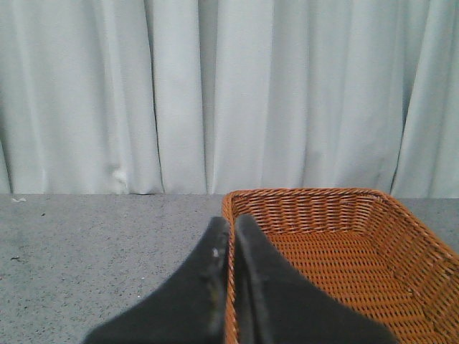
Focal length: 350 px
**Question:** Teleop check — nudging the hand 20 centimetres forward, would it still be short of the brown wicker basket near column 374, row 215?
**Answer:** yes

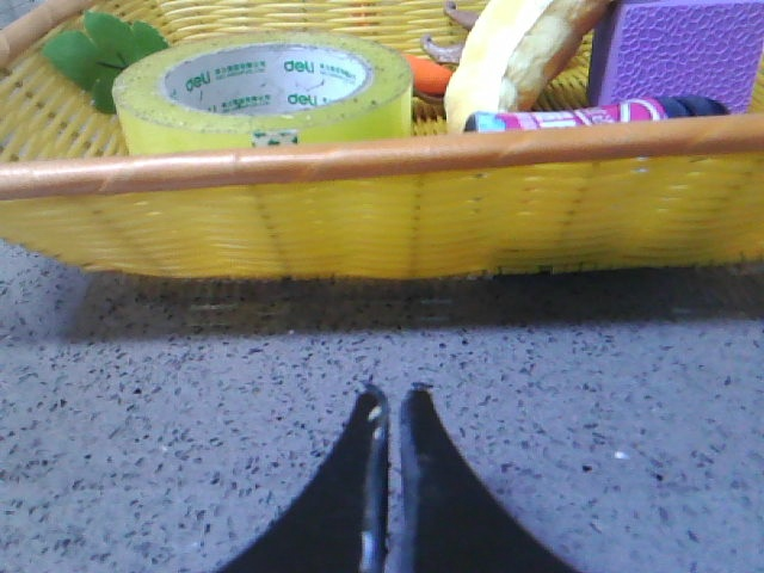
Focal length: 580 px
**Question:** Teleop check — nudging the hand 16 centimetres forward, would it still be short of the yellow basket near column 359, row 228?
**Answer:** no

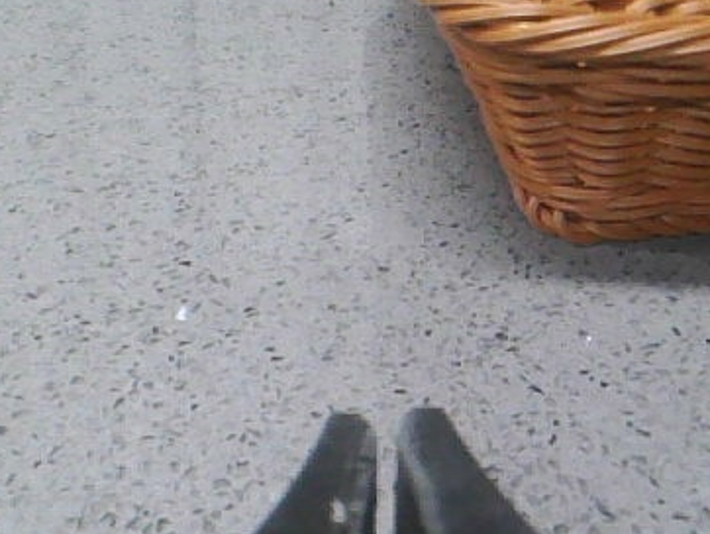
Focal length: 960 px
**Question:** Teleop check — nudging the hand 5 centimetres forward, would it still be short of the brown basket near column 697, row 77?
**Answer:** yes

